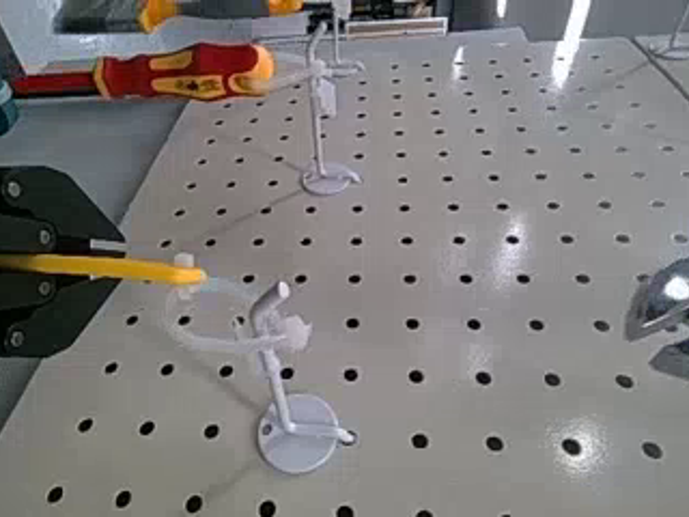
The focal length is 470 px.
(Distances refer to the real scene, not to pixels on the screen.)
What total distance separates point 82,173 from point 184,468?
1.002 ft

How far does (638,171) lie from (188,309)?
284 millimetres

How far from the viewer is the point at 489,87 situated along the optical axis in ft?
1.276

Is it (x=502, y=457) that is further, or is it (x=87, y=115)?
(x=87, y=115)

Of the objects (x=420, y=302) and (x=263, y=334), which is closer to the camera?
(x=263, y=334)

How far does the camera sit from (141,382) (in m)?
0.211

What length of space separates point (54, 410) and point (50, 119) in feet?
1.244

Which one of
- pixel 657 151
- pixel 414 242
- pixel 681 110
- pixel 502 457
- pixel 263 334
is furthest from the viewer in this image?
pixel 681 110

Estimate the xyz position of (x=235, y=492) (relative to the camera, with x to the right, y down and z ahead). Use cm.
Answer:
(-4.2, 9.0, 17.6)

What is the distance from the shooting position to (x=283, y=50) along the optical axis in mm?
544

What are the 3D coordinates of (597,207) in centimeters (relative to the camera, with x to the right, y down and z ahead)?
(14.7, -2.9, 28.0)

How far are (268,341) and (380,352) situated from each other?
0.311 feet

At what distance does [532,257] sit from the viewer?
0.255 m

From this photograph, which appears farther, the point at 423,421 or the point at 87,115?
the point at 87,115

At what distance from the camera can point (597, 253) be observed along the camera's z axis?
0.255 meters

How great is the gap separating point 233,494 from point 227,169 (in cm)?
22.2

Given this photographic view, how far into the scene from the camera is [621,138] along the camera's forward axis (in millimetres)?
327

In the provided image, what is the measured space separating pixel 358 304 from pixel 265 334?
0.110 meters

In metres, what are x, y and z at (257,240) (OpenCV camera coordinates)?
(-0.052, -0.011, 0.276)

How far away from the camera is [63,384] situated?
8.33 inches

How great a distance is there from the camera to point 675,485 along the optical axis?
0.572 feet

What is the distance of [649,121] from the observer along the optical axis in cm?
34.1

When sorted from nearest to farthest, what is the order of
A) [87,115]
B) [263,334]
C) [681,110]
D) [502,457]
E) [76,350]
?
[263,334] → [502,457] → [76,350] → [681,110] → [87,115]
